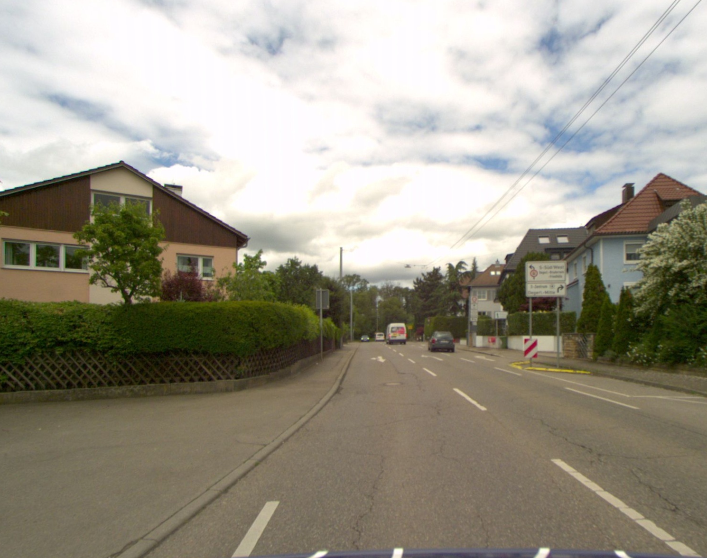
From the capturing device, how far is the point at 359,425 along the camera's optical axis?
7560mm

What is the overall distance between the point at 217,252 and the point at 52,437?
52.1 ft

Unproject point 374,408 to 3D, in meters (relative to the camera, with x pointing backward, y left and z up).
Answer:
(-9.01, -0.50, -2.81)

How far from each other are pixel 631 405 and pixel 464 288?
55899 millimetres

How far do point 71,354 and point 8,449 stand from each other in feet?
11.0

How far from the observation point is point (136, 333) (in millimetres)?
10324

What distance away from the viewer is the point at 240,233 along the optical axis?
2333 centimetres

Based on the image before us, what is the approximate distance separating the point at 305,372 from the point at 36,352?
782 cm

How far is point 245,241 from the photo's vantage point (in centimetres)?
2391

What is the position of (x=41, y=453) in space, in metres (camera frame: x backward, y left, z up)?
(-6.83, 4.66, -2.68)

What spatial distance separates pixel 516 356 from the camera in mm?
24169

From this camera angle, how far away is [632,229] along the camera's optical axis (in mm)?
26356

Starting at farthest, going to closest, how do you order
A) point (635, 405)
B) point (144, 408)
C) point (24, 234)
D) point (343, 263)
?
point (343, 263), point (24, 234), point (144, 408), point (635, 405)

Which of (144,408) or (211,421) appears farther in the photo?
(144,408)

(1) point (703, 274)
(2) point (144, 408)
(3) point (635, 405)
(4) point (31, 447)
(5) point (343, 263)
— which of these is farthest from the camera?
(5) point (343, 263)

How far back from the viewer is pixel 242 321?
36.0 ft

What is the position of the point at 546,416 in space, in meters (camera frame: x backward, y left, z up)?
(-7.48, -3.64, -2.55)

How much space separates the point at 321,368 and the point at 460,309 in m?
49.1

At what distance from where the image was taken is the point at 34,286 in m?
20.0

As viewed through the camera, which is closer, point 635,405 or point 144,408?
point 635,405

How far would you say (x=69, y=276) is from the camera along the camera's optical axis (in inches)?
806

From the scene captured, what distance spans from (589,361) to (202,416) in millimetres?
16129

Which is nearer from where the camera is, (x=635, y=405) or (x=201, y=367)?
(x=635, y=405)
